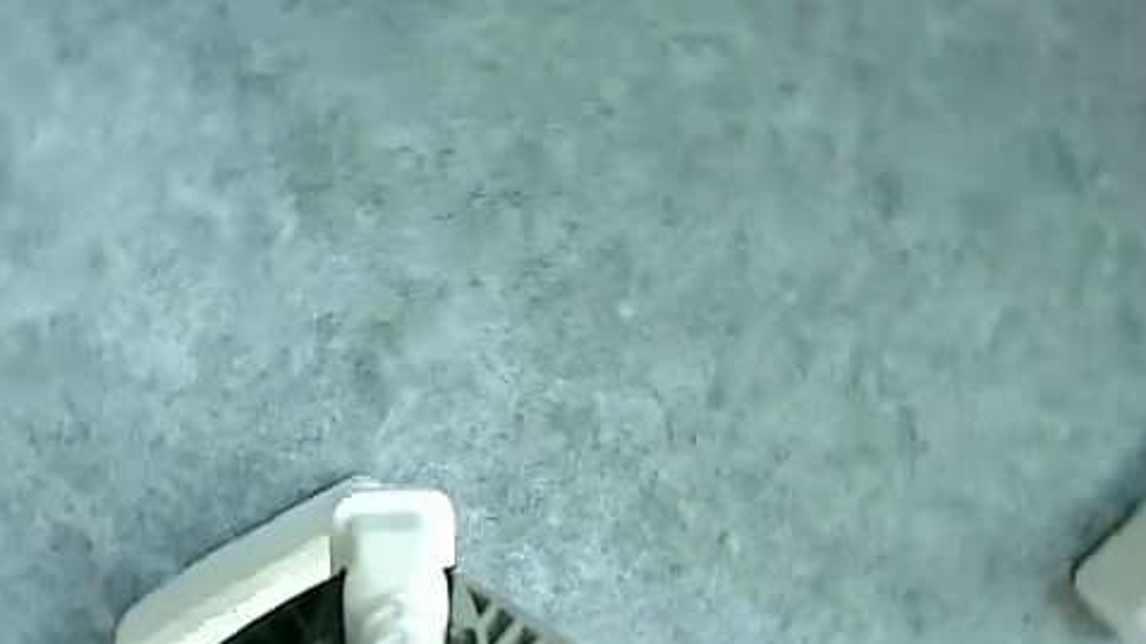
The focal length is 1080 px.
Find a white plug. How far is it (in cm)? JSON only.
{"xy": [393, 537], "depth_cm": 12.9}
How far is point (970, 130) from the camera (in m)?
0.187
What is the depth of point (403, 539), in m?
0.128
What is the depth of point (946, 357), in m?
0.201
